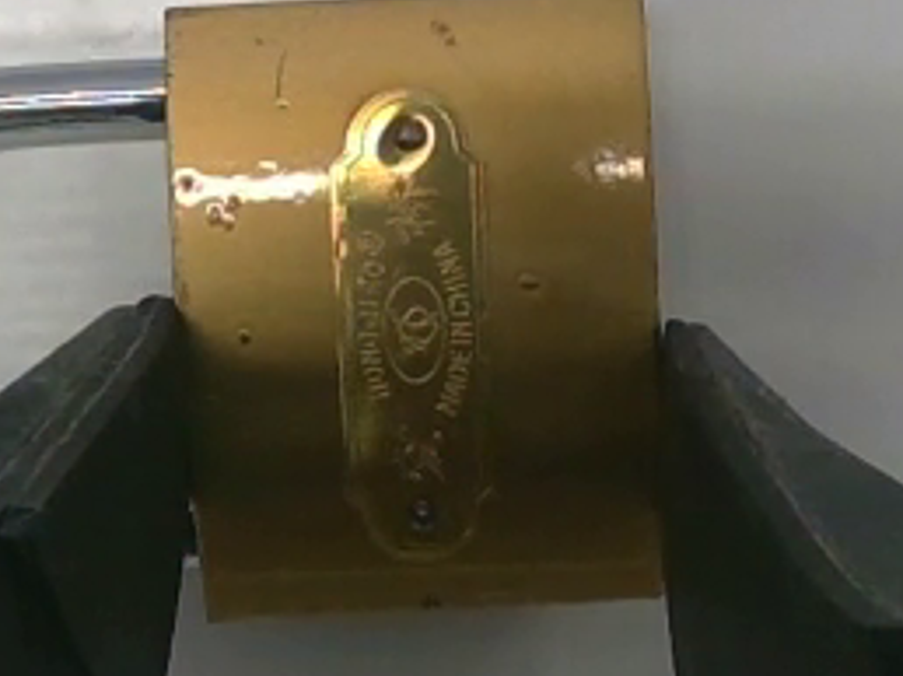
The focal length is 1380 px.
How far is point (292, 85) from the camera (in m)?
0.142
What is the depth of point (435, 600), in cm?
14.5
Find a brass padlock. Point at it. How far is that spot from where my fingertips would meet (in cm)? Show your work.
Where the fingertips would meet: pixel (427, 338), depth ~ 15.0 cm
Brass padlock: pixel (411, 183), depth ~ 14.1 cm
Ahead = object depth - fingertip depth = 14.1 - 15.0 = -0.9 cm
Right of the fingertips ~ -0.1 cm
Down from the fingertips ~ -1.7 cm
Distance = sqrt(ahead**2 + right**2 + down**2) = sqrt((-0.9)**2 + (-0.1)**2 + (-1.7)**2) = 1.9 cm
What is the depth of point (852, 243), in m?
0.165
